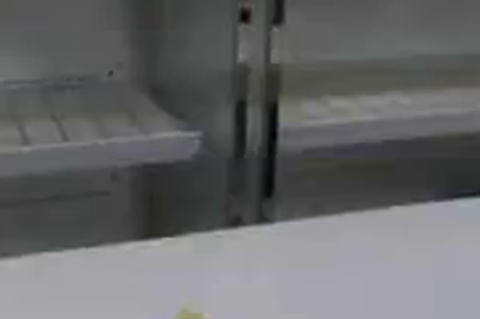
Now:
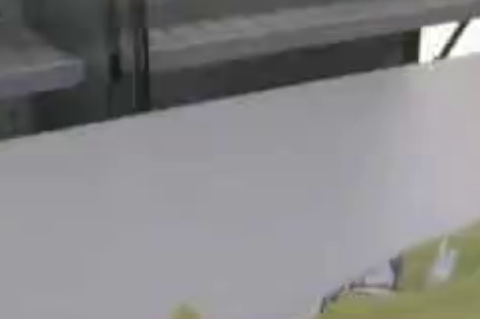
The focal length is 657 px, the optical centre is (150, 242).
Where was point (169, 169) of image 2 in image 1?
[338, 307]
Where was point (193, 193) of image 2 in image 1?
out of view
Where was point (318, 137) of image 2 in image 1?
out of view
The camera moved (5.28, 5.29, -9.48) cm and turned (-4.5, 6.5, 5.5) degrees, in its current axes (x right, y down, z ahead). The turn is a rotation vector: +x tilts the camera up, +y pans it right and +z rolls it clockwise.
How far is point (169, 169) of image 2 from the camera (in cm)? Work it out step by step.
Same point in image 1: (338, 307)
Lens distortion: small
Without the rotation = (338, 307) rotated by (4.5, -6.5, -5.5) degrees = (262, 240)
Shift in x = 262 - 169 = 93 px
Pixels from centre = 262 - 150 = 112 px
Depth = (focal length * move right - pixels from centre * move ahead) / shift = (657 * 5.28 - 112 * (-9.48)) / 93 = (3468.96 - (-1061.76)) / 93 = 4530.72 / 93 = 48.7 cm
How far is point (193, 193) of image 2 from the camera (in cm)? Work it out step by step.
Same point in image 1: out of view, so can't triangulate
Estimated depth: about 44.9 cm
